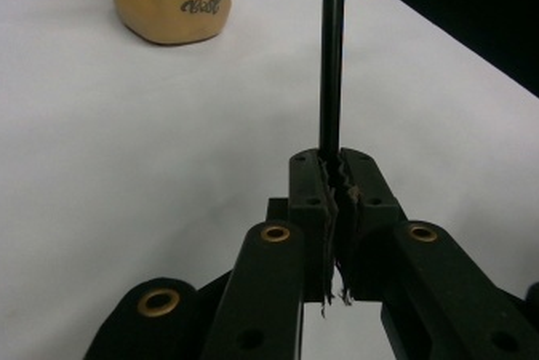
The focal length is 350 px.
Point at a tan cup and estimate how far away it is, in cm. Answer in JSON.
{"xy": [171, 7], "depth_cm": 22.5}
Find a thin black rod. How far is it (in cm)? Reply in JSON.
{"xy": [331, 111], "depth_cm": 11.5}
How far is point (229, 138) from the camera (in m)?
0.216
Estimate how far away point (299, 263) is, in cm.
6.5
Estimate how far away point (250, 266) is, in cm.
6.3
